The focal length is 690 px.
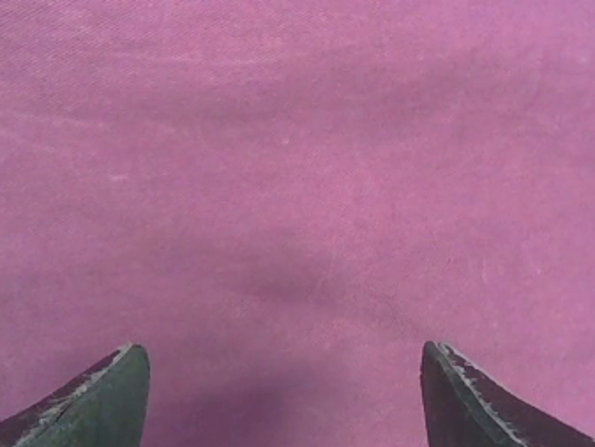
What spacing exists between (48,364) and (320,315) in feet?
0.241

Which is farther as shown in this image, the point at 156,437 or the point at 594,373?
the point at 594,373

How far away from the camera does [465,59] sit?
0.202m

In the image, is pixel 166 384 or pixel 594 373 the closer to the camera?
pixel 166 384

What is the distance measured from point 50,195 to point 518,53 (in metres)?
0.139

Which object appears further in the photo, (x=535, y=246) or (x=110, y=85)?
(x=535, y=246)

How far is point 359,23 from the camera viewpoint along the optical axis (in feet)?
0.639

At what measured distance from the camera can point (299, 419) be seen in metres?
0.194

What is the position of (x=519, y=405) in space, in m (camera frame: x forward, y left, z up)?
(0.104, -0.034, -0.028)

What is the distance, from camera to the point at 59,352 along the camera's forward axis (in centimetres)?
18.0

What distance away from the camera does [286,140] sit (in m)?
0.192

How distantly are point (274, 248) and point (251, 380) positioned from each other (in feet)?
0.122

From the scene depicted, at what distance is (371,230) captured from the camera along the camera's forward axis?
0.648 feet

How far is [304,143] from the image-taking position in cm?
19.3

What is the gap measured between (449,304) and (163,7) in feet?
0.380

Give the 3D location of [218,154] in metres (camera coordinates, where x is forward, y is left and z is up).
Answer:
(0.188, 0.021, 0.019)

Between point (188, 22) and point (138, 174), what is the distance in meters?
0.042

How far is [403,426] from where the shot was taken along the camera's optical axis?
7.90 inches

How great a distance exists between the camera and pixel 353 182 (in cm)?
19.6

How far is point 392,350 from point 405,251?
0.029m

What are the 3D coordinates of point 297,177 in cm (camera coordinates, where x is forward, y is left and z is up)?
(19.3, 0.0, 1.3)
